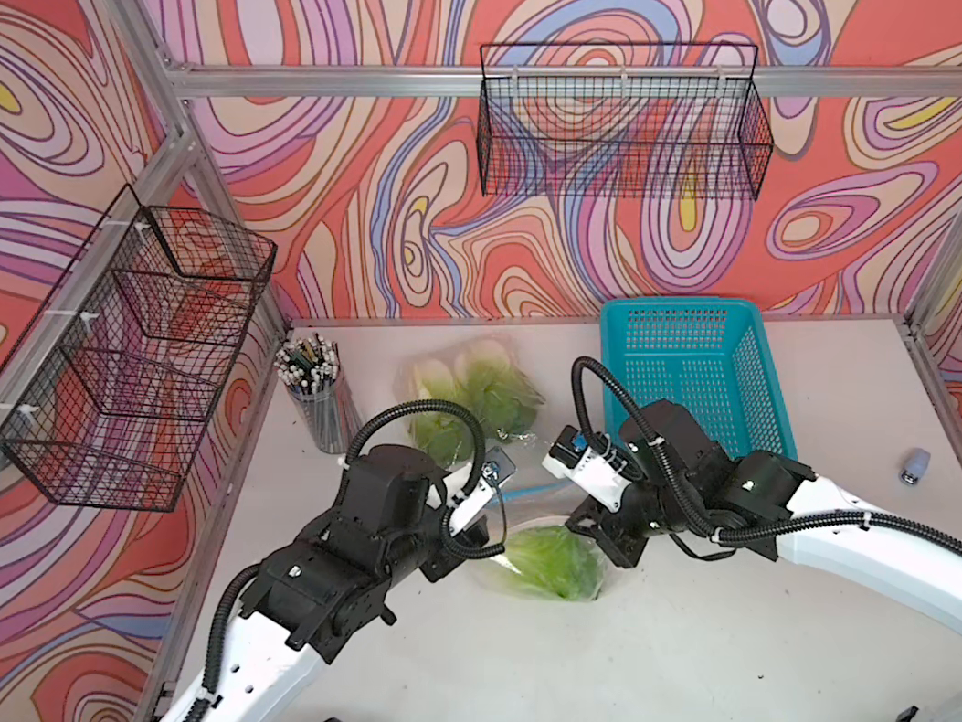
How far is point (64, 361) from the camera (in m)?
0.687
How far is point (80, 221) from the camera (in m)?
0.759
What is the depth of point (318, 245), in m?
1.132
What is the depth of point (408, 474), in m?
0.541
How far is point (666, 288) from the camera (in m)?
1.220
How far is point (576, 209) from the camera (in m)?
1.099
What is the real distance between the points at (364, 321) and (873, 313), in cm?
96.5
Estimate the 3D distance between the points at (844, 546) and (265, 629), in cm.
43.0
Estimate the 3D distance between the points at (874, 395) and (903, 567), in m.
0.694
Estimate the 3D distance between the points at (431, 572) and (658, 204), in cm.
70.3
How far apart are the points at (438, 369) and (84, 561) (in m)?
0.508
